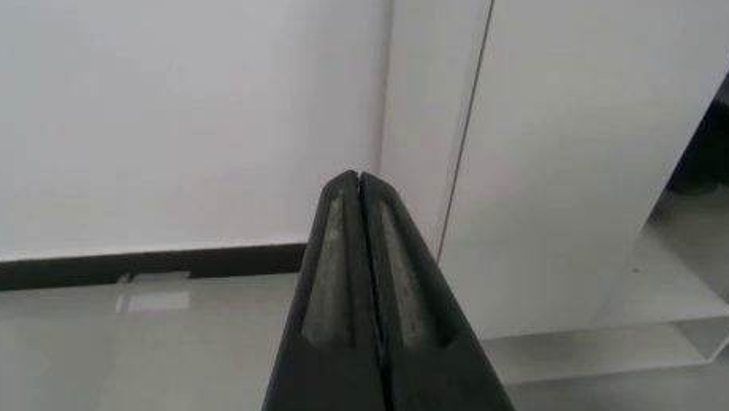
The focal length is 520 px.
Find the distance between the shiny pale floor located at column 49, row 380 and the camera. (Unit: inches) Tell me briefly.
=> It's 25.9 inches away.
Are the camera and the point at column 382, row 126 separated by more than 70 inches?
=> No
What's the range from the camera to the point at column 488, row 115? (Unit: inches) Tell me briefly.
=> Estimated at 17.1 inches.
So how far away from us is the point at column 482, row 316 in this picture? (Unit: inches) Tell me briefly.
=> Somewhere near 24.0 inches.
What distance separates the point at column 588, row 80 from the shiny pale floor located at column 49, row 380? (Unit: inches) Tell me briefly.
=> Just about 28.7 inches.
